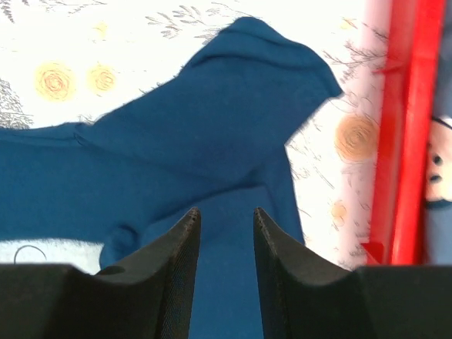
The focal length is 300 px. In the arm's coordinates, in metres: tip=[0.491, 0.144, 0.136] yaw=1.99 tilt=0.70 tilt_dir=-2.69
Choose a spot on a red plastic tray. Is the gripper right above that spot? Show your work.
Red plastic tray: pixel (406, 141)
Where the gripper would land: (231, 174)
Offset right in the picture ~ 0.109 m
Offset up in the picture ~ 0.033 m
Picture right, in the arm's axes = (cos(yaw), sin(yaw)) = (cos(1.99), sin(1.99)) = (-0.407, 0.913)
Picture up, in the arm's axes = (-sin(yaw), cos(yaw)) = (-0.913, -0.407)
Move = offset right * picture right + offset up * picture up = 0.109 * (-0.407, 0.913) + 0.033 * (-0.913, -0.407) = (-0.074, 0.086) m
New position = tip + move = (0.491, 0.144) + (-0.074, 0.086) = (0.417, 0.230) m
Distance to move = sqrt((-0.074)**2 + 0.086**2) = 0.113 m
Lined up (within 0.02 m)? 0.113 >= 0.02, so no
